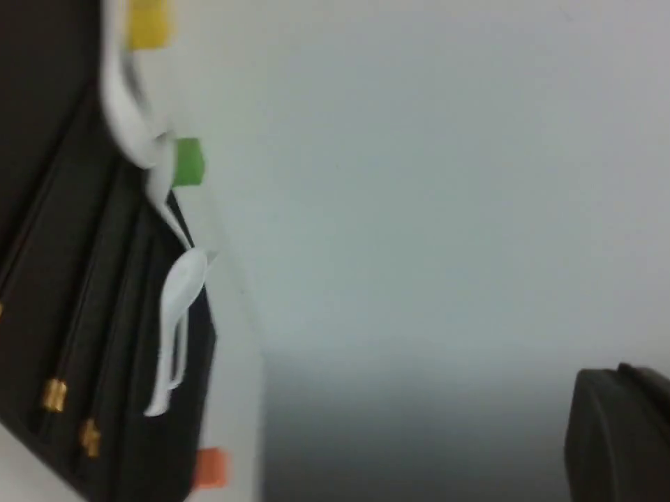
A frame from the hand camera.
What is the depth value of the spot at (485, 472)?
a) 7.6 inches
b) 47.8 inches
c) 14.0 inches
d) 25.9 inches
b
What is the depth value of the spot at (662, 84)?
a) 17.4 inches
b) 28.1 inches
b
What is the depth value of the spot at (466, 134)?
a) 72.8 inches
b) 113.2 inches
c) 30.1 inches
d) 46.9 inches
c
